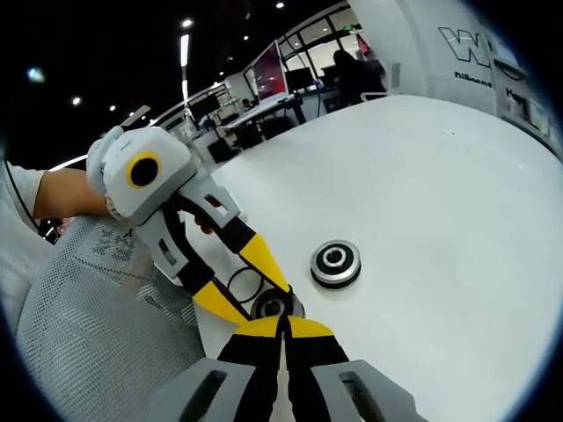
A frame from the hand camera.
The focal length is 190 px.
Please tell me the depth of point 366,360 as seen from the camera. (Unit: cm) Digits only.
9

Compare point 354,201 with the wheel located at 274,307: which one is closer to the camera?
wheel located at 274,307

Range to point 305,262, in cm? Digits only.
18

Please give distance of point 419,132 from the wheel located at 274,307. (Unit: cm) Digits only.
44

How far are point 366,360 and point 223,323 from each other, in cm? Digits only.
13

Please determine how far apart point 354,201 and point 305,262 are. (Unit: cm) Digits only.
10

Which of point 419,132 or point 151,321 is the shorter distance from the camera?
point 151,321

